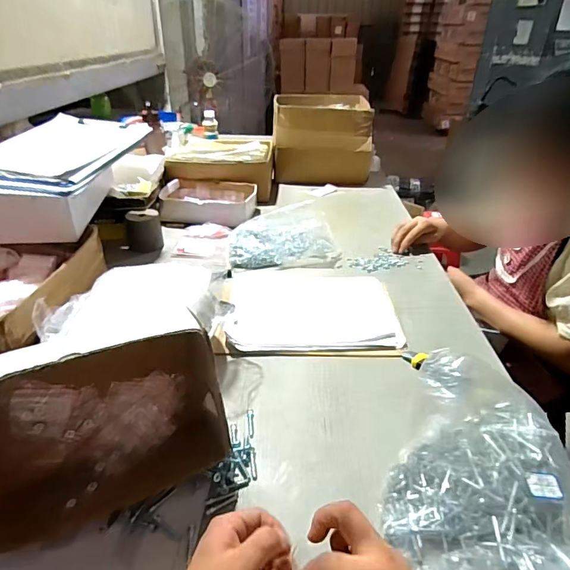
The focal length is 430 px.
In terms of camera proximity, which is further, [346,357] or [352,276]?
[352,276]

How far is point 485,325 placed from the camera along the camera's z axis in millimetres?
987

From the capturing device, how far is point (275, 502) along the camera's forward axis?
48.1cm

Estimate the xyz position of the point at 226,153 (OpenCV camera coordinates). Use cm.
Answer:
(-17.5, -39.8, 129.4)

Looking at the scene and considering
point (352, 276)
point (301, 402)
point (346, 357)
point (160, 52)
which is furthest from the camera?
point (160, 52)

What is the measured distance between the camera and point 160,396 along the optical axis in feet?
1.71

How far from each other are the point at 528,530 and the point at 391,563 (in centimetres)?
21.0

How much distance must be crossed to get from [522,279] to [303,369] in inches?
23.18

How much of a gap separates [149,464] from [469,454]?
374 mm

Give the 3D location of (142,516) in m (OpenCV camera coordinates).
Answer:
(-0.151, 0.245, 0.454)

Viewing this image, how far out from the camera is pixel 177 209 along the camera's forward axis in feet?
3.81

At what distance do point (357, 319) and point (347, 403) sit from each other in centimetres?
21.4

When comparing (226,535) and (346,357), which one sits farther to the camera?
(346,357)

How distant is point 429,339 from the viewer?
0.74 m

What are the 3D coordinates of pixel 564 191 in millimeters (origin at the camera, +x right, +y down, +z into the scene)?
(595, -198, 911)

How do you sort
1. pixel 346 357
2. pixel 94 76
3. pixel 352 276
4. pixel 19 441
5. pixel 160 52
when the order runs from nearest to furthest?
pixel 19 441 → pixel 346 357 → pixel 352 276 → pixel 94 76 → pixel 160 52

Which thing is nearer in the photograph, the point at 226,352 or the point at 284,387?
the point at 284,387

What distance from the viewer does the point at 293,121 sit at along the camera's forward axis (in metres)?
1.44

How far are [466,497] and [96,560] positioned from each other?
383 mm

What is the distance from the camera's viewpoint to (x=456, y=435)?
512 mm

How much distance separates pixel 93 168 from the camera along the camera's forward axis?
2.503 ft

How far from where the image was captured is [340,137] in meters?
1.45

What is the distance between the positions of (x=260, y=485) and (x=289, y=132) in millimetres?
1217
